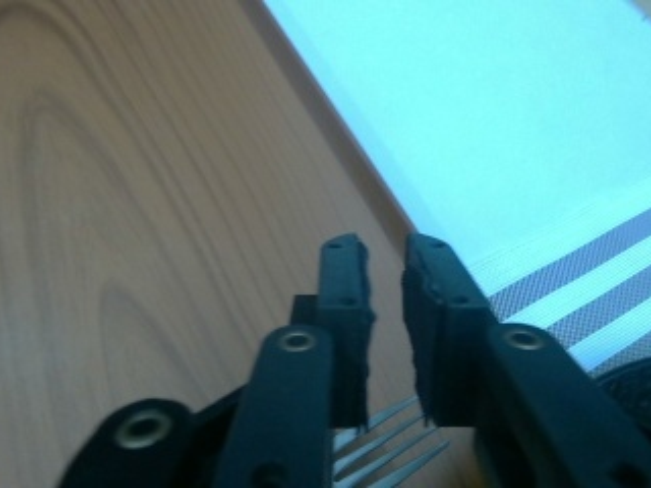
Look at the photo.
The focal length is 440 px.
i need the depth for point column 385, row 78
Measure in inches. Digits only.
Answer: 9.4
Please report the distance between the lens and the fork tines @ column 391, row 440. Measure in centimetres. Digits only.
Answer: 15.6
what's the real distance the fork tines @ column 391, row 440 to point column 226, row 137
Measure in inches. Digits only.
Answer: 5.8
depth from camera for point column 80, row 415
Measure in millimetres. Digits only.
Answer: 153
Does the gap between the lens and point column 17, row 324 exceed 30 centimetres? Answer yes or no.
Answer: No
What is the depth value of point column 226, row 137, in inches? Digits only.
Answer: 8.2
